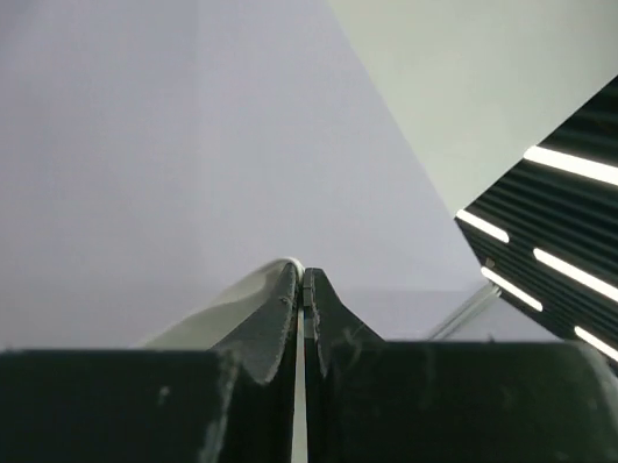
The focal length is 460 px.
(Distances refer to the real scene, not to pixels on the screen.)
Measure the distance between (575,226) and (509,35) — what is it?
1.369m

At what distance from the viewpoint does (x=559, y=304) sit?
262.9 cm

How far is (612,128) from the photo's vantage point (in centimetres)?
157.4

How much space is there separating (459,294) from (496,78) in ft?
1.853

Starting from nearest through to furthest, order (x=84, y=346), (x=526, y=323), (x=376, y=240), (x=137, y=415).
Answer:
(x=137, y=415) < (x=84, y=346) < (x=376, y=240) < (x=526, y=323)

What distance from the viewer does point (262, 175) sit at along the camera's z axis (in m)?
0.912

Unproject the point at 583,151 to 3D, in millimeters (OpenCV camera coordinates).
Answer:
(1094, -317, 1785)

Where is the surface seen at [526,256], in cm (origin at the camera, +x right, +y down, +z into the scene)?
(128.2, 14.7, 266.7)

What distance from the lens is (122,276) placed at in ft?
2.919

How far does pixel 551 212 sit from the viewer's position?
2244 millimetres

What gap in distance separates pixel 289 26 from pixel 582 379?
2.917ft

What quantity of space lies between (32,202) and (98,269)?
166 millimetres

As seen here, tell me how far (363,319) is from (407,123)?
19.39 inches

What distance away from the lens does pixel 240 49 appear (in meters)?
0.818

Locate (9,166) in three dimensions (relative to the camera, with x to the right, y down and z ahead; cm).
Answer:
(-50.1, -10.8, 76.1)

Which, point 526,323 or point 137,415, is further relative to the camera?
point 526,323

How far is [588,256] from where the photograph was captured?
219.6cm

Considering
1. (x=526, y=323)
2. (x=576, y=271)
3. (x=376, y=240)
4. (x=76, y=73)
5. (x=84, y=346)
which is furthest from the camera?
(x=576, y=271)

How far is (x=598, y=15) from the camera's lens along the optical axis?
115.5 cm

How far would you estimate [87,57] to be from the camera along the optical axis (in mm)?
743

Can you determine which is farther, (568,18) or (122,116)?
(568,18)

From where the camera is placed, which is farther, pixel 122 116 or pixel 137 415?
pixel 122 116

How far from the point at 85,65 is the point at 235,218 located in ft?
1.235
